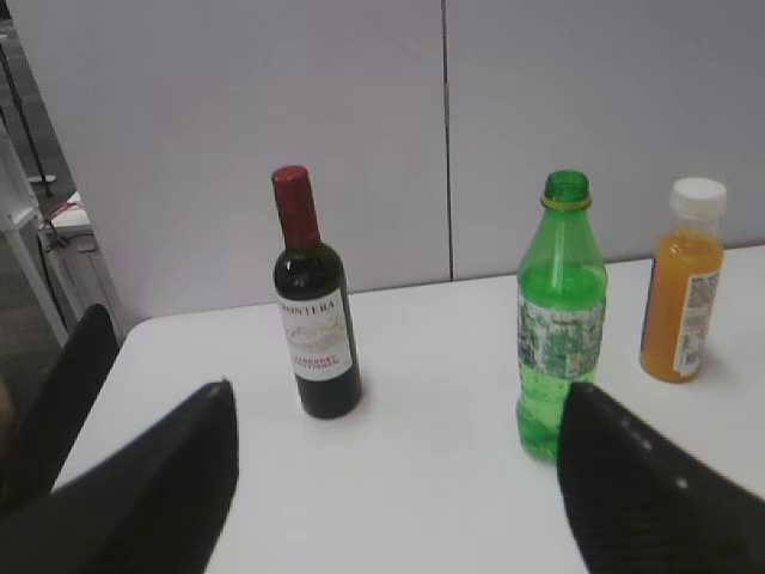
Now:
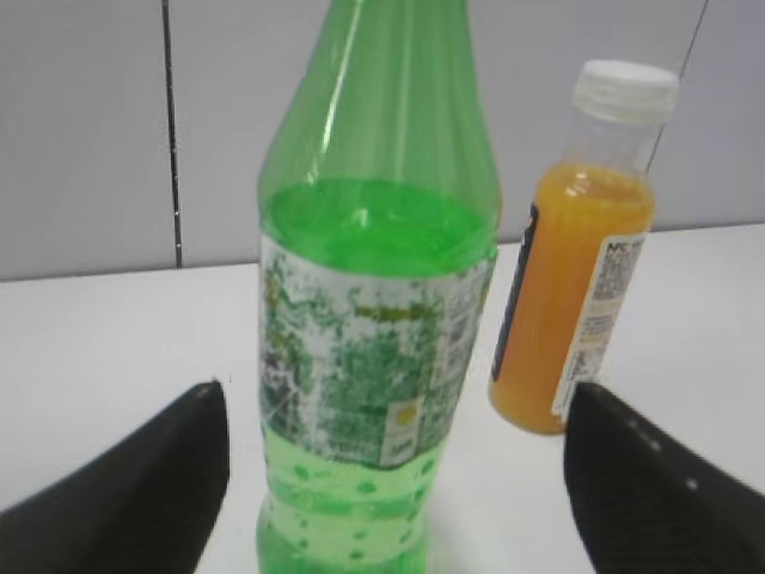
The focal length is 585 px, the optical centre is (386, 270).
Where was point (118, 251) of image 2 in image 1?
[420, 274]
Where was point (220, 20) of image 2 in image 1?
[474, 150]
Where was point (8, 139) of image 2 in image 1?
[371, 223]
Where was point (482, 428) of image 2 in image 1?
[629, 377]
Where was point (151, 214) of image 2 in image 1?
[436, 253]
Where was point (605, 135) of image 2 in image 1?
[686, 224]
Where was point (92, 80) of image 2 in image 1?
[410, 190]
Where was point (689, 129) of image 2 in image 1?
out of view
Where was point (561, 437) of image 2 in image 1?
[680, 385]
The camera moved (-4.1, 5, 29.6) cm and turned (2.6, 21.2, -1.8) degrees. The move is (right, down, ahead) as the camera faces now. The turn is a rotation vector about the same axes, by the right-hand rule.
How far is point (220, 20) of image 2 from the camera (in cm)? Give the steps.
Same point in image 1: (474, 150)
Lens distortion: small
Corrected for the turn = (474, 150) rotated by (-2.6, -21.2, 1.8) degrees = (258, 176)
Disparity in y = 176 - 20 = 156 px
Pixels from centre = 176 - 270 = -94 px
Depth = (focal length * move down - pixels from centre * move ahead) / disparity = (585 * 5 - (-94) * 29.6) / 156 = (2925 - (-2782.4)) / 156 = 5707.4 / 156 = 36.6 cm
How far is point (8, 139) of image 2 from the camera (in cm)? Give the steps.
Same point in image 1: (371, 223)
Lens distortion: small
Corrected for the turn = (371, 223) rotated by (-2.6, -21.2, 1.8) degrees = (143, 243)
Disparity in x = 143 - 8 = 135 px
Pixels from centre = 143 - 386 = -243 px
Depth = (focal length * move right - pixels from centre * move ahead) / disparity = (585 * (-4.1) - (-243) * 29.6) / 135 = (-2398.5 - (-7192.8)) / 135 = 4794.3 / 135 = 35.5 cm
